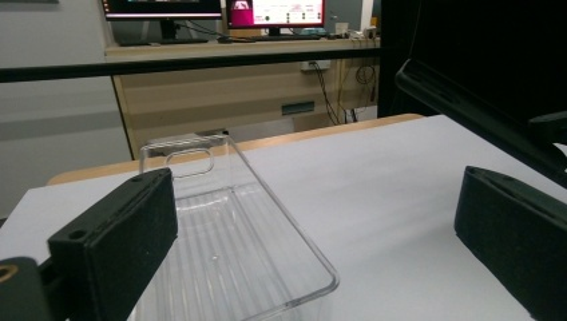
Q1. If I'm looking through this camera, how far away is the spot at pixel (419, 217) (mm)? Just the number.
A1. 318

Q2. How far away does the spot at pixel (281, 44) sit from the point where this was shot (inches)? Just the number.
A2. 58

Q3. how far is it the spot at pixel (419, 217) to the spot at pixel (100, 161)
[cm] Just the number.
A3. 143

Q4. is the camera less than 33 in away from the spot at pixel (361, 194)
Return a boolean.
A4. True

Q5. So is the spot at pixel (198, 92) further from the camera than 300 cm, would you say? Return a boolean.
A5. False

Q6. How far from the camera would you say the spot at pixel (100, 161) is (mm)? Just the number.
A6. 1339

